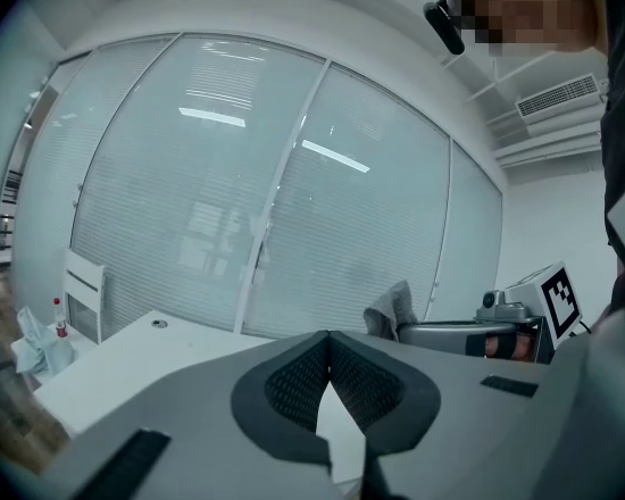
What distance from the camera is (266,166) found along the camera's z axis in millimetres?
702

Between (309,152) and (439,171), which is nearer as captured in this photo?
(309,152)

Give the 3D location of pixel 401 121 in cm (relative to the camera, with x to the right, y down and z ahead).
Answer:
(56.2, -84.0, 86.7)

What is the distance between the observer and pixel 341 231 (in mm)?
791

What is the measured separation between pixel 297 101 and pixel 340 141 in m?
0.31

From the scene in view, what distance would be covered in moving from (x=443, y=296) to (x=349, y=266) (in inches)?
30.20

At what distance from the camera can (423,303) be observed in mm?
928

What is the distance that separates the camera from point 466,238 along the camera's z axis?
39.91 inches

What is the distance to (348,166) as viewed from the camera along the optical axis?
79.0 cm

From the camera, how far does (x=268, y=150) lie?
0.70m

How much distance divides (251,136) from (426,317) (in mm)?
1412

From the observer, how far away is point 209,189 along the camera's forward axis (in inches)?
25.61

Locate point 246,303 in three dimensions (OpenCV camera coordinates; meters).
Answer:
(-0.284, 0.229, 0.694)

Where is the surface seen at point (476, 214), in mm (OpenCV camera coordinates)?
(1354, -301, 1055)

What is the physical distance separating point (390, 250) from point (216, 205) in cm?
85.8

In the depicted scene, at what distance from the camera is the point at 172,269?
62.3 cm

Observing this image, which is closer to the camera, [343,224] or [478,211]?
[343,224]

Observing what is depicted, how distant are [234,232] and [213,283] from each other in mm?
234

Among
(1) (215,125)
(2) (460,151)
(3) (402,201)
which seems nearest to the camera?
(1) (215,125)

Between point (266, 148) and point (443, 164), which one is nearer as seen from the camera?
point (266, 148)

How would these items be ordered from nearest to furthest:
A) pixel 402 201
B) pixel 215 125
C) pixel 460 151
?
pixel 215 125
pixel 402 201
pixel 460 151

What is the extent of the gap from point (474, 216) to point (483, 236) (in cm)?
23.4

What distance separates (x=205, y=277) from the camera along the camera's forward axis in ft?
2.16
